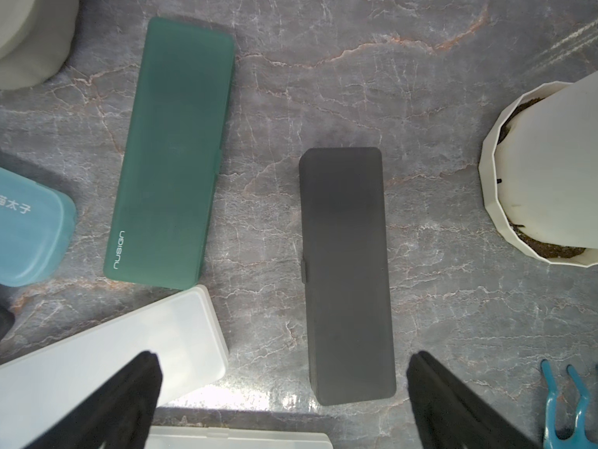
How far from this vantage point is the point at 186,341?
0.20 meters

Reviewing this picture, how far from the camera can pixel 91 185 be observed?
0.21m

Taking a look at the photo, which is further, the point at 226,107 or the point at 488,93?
the point at 488,93

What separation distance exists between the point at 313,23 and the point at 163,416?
35.3 cm

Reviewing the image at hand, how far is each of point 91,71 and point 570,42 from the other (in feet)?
1.57

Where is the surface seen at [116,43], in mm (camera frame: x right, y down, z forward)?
(-158, -145, 212)

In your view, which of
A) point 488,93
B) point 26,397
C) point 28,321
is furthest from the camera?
point 488,93

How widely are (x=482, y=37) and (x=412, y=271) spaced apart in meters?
0.23

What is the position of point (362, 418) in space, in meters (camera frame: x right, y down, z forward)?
(0.057, 0.164, 0.246)

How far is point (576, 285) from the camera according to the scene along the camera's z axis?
0.945 feet

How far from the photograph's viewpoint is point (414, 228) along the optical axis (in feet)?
0.85

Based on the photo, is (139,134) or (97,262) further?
(97,262)

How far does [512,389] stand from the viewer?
0.27 metres

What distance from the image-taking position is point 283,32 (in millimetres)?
241

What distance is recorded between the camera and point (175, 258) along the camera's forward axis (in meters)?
0.20

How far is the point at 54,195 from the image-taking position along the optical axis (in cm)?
19.0

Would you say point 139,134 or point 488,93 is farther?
point 488,93

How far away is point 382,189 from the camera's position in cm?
23.1

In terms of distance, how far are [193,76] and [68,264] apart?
17.7cm

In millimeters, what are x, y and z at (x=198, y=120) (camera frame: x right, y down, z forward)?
(-80, -77, 201)

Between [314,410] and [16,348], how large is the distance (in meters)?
0.25

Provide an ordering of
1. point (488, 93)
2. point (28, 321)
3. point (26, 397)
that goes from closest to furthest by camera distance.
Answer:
point (26, 397) < point (28, 321) < point (488, 93)

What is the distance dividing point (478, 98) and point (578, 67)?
126 millimetres
